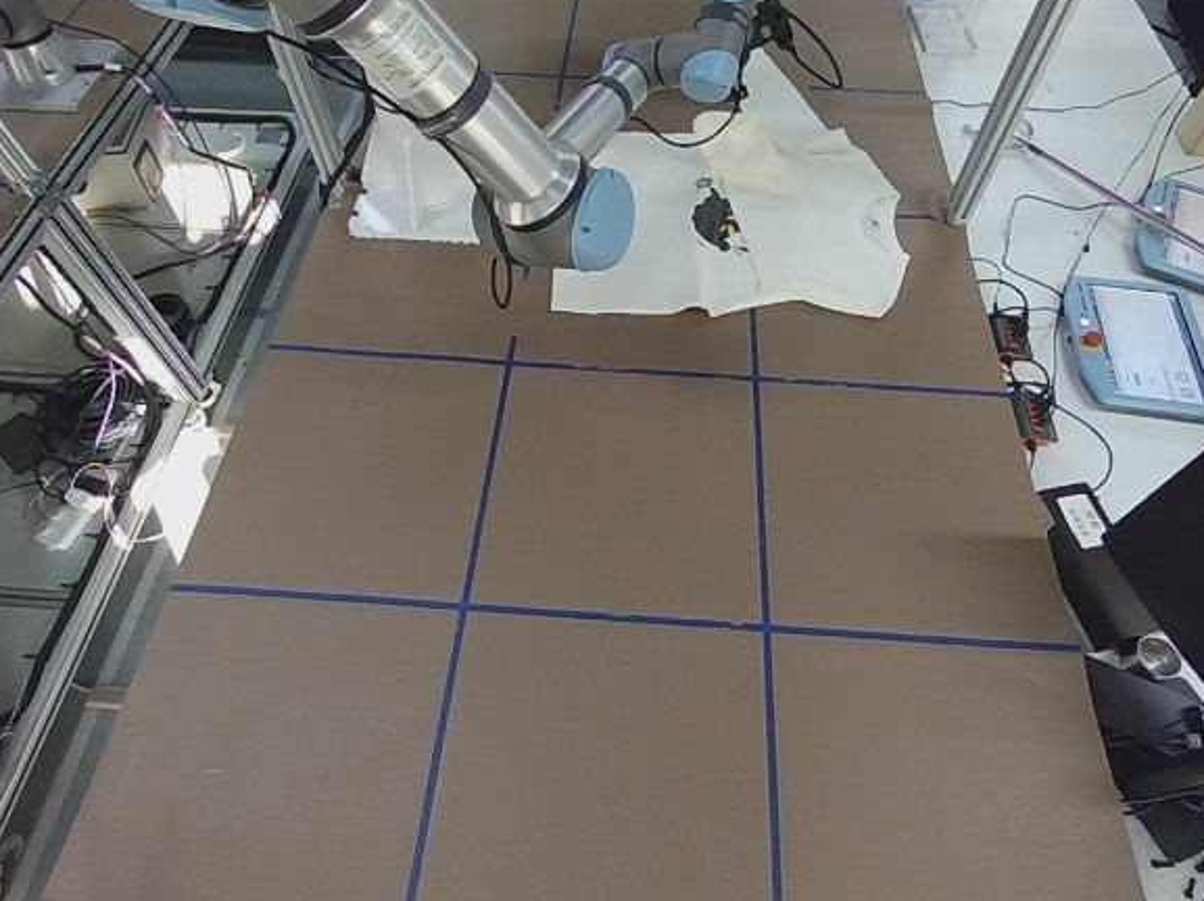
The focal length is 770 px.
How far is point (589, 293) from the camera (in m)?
1.333
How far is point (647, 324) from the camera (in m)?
1.301
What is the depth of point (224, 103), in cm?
303.7
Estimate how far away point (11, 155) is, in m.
1.450
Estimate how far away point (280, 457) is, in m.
1.149
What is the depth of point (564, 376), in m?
1.235
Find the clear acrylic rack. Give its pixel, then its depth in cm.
(942, 3), 195.8 cm
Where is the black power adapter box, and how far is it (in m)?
(1102, 589), 1.076 m
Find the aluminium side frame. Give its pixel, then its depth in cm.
(111, 311), 174.8 cm
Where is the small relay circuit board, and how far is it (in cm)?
(1010, 332), 137.3 cm
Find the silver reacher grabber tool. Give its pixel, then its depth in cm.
(1142, 211), 157.8 cm
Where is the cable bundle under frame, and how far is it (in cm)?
(78, 441), 195.6 cm
